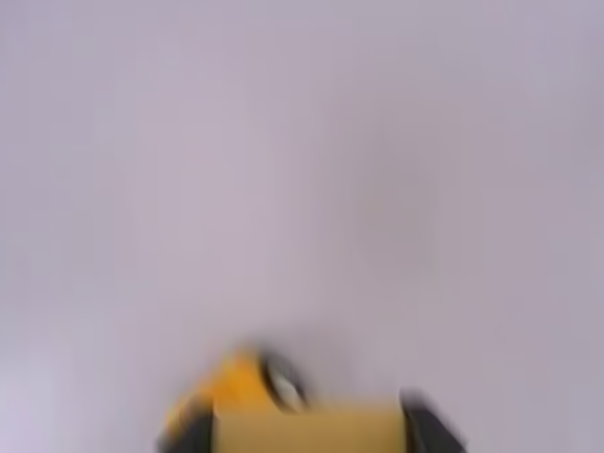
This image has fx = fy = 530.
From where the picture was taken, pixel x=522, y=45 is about 208 mm away.
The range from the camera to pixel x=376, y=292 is 230 mm.
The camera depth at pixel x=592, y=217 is 215 mm.
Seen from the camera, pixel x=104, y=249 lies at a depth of 240 mm.
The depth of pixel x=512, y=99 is 212 mm.
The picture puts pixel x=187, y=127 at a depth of 227 mm.
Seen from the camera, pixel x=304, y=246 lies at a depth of 230 mm.
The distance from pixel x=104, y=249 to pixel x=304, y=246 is 91 mm.
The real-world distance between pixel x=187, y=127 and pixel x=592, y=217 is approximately 173 mm.
